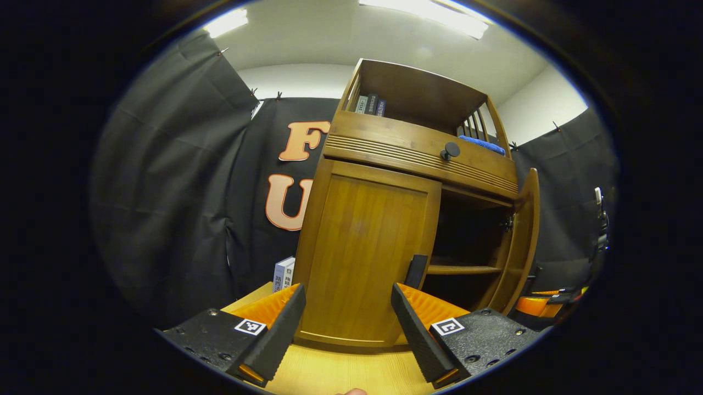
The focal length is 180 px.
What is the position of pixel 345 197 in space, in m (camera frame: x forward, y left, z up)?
(0.316, 0.009, 0.008)

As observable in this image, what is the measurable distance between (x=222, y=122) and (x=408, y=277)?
3.612ft

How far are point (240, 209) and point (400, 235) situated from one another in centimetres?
84.3

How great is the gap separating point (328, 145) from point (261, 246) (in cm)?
73.5

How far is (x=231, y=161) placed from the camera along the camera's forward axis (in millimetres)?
799

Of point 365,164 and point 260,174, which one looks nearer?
point 365,164

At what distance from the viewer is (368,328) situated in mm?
279

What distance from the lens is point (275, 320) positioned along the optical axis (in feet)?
0.25

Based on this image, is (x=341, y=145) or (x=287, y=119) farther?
(x=287, y=119)

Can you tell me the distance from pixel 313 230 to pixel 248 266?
2.520 feet

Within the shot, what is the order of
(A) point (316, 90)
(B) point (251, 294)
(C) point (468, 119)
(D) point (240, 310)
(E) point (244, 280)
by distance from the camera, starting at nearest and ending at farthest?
1. (D) point (240, 310)
2. (B) point (251, 294)
3. (C) point (468, 119)
4. (E) point (244, 280)
5. (A) point (316, 90)

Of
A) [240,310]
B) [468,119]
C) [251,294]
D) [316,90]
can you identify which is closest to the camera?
[240,310]

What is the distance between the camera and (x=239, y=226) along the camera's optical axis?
795 millimetres

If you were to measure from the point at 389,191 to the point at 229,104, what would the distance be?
41.03 inches

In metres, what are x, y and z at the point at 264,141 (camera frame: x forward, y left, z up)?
(0.882, 0.497, 0.396)

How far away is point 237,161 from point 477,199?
111.2 centimetres

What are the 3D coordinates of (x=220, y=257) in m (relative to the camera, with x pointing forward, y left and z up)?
(0.688, 0.678, -0.335)

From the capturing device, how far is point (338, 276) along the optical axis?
0.29 m

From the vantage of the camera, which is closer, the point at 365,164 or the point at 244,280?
the point at 365,164

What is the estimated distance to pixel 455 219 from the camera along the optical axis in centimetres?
64.3

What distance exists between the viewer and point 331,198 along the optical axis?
0.32m

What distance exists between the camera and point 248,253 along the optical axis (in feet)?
2.62

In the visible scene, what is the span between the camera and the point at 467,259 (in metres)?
0.49
